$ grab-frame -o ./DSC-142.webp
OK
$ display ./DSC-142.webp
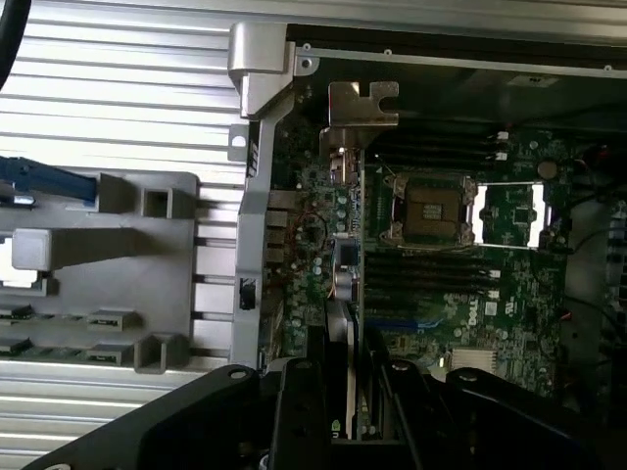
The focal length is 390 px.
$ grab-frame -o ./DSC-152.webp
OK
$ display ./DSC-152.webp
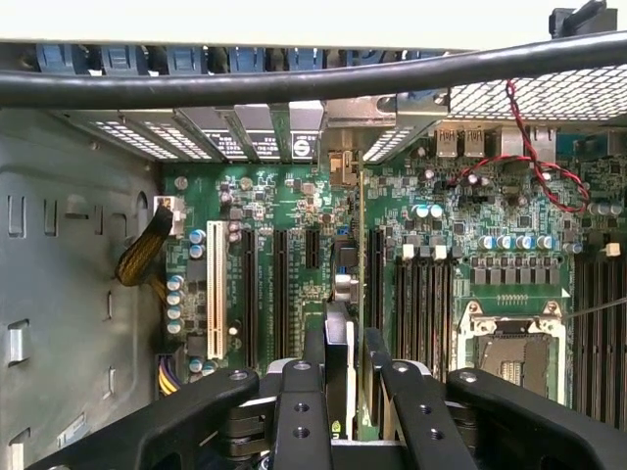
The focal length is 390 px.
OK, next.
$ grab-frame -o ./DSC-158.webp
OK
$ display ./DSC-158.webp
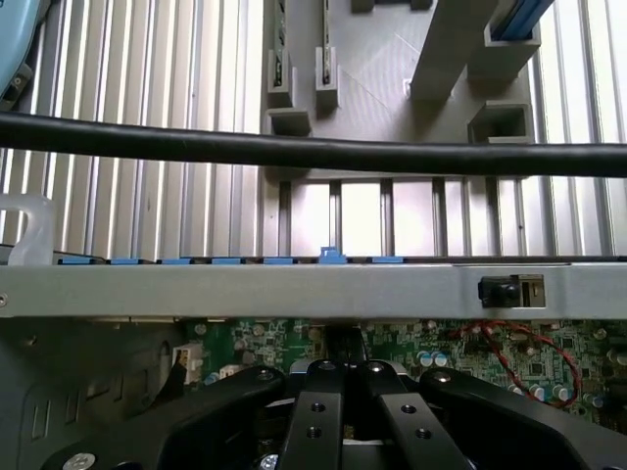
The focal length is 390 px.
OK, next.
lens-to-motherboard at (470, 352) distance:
0.257 metres
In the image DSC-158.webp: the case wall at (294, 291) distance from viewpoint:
0.121 metres
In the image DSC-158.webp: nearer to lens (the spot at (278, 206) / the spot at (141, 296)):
the spot at (141, 296)
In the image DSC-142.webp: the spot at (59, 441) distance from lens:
0.411 metres
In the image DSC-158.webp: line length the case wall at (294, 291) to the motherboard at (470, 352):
0.186 metres
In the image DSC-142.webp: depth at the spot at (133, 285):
0.403 metres
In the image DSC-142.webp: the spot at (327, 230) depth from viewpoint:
0.387 metres
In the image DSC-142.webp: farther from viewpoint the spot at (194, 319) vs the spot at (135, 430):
the spot at (194, 319)
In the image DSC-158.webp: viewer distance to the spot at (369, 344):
0.265 metres
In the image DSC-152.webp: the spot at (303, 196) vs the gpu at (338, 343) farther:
the spot at (303, 196)
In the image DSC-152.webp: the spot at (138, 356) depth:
0.225 metres
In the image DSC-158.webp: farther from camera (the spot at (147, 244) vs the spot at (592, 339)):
the spot at (147, 244)
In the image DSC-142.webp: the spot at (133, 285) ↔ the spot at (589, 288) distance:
0.476 metres
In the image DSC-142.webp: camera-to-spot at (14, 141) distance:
0.411 metres
